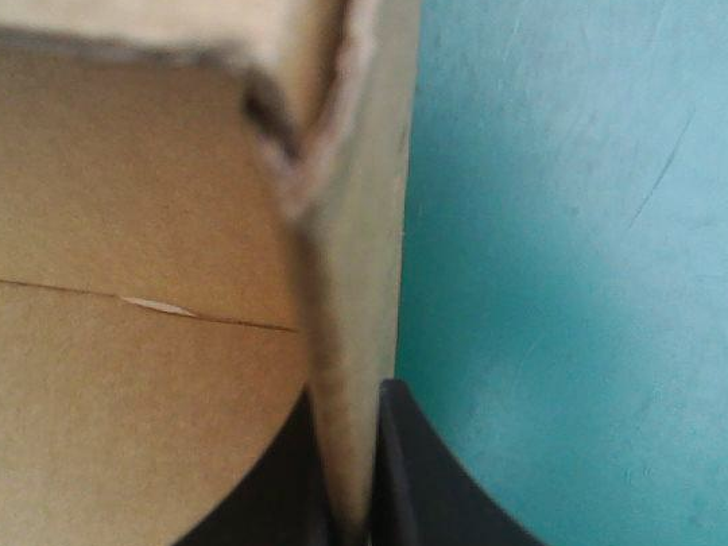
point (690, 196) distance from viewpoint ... 235 mm
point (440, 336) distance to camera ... 259 mm
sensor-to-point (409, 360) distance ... 262 mm
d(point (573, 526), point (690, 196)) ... 126 mm
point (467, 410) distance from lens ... 257 mm
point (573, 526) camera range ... 249 mm
